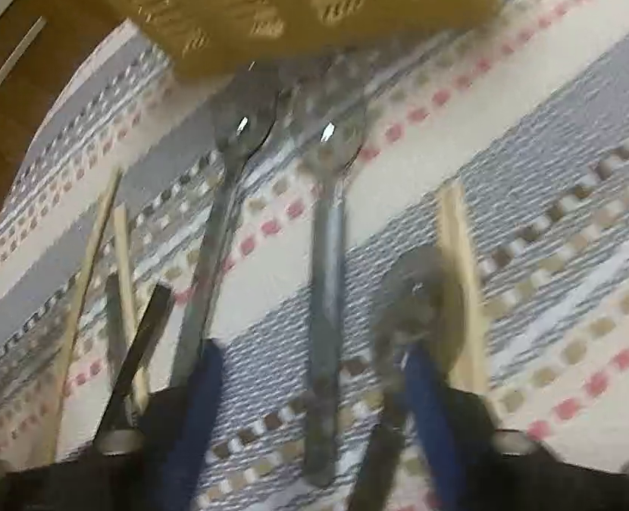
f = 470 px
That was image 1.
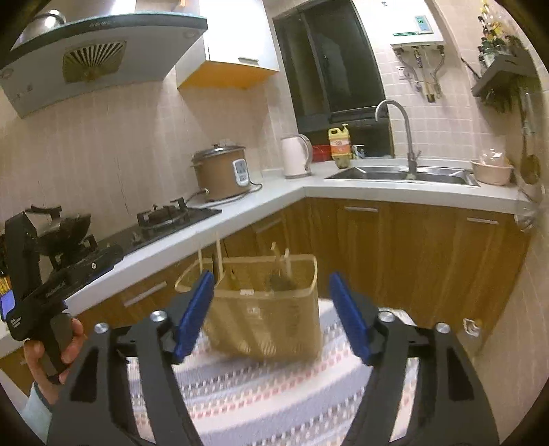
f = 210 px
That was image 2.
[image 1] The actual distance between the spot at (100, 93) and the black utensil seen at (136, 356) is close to 18.9 cm.
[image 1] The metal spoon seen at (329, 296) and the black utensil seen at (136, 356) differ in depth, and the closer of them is the metal spoon.
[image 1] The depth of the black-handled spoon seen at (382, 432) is 13.9 cm.
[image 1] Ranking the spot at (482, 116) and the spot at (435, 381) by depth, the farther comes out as the spot at (482, 116).
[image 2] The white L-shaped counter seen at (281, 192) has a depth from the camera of 85.5 cm.
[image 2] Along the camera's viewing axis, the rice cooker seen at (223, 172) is 89.9 cm out.
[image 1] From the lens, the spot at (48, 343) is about 21.7 cm away.
